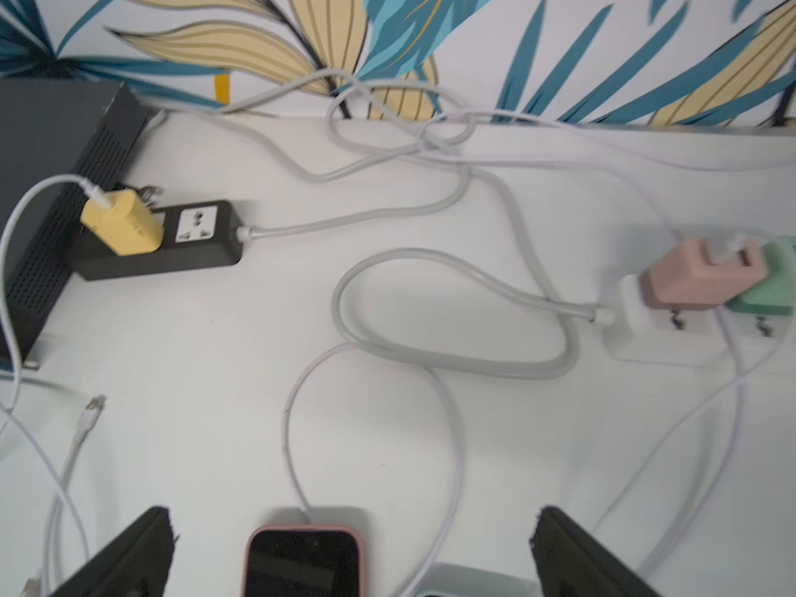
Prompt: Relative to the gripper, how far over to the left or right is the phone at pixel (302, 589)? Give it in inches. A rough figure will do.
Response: Left by 1 in

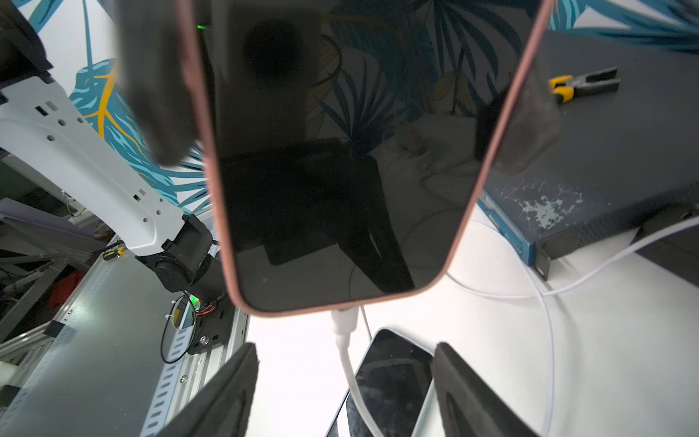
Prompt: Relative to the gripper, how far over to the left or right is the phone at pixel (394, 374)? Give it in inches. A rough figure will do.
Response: Right by 2 in

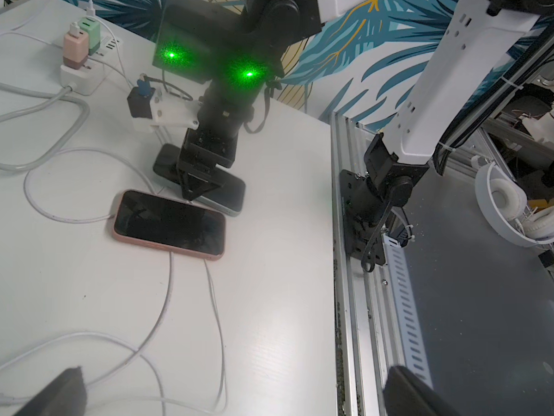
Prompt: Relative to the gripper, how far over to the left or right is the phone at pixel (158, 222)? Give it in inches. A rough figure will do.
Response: Left by 4 in

